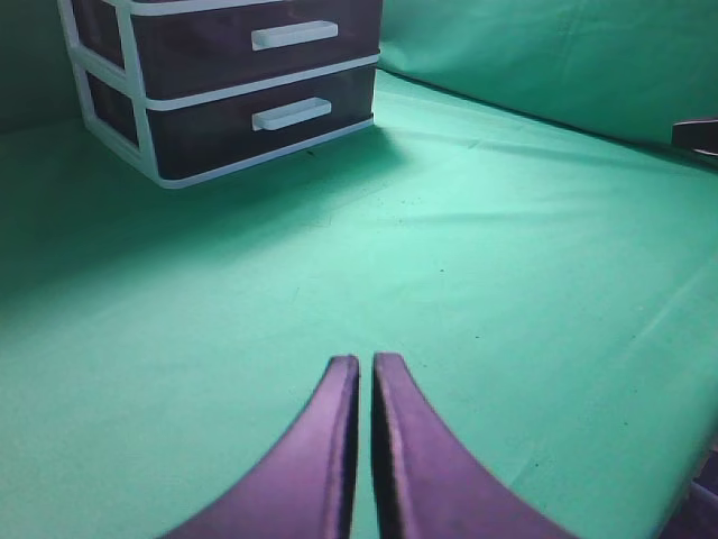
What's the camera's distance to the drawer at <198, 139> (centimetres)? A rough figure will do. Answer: The depth is 62 cm.
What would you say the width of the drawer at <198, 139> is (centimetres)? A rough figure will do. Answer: I'd say 8 cm.
